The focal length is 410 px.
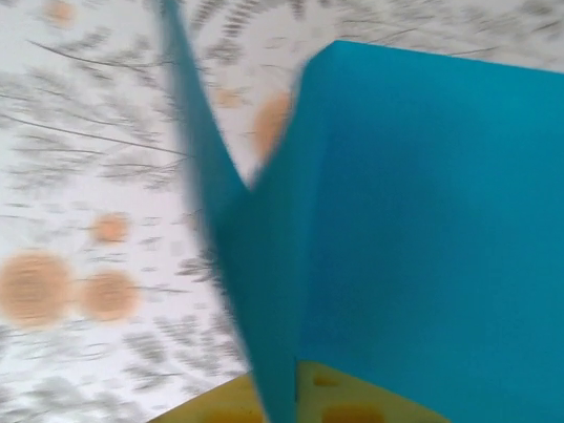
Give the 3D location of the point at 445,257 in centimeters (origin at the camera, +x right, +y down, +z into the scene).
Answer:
(9.2, 2.6, 22.9)

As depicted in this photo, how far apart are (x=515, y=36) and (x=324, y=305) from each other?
220 millimetres

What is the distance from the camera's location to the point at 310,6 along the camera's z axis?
10.33 inches

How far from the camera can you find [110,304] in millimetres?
232

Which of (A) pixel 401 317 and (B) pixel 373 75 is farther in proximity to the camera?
(B) pixel 373 75

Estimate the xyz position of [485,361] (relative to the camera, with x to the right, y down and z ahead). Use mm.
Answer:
(112, 82, 219)

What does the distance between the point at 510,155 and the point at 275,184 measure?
0.466 ft

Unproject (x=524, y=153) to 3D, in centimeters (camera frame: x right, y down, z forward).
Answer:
(14.6, -3.5, 24.4)

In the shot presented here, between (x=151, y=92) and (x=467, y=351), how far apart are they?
0.23m

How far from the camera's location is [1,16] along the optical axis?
0.803 feet

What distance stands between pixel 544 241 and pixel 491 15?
6.06 inches

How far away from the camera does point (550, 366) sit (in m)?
0.22

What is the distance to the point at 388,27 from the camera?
0.27 metres

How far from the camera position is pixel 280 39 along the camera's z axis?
0.26 meters

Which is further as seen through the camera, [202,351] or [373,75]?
[373,75]

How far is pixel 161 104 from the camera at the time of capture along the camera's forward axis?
24.7 centimetres

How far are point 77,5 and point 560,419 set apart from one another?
0.36 meters

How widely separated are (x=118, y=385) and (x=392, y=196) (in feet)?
0.62

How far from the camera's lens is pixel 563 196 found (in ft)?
0.79

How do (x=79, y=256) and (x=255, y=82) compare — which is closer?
(x=79, y=256)

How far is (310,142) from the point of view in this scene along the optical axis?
0.24 metres
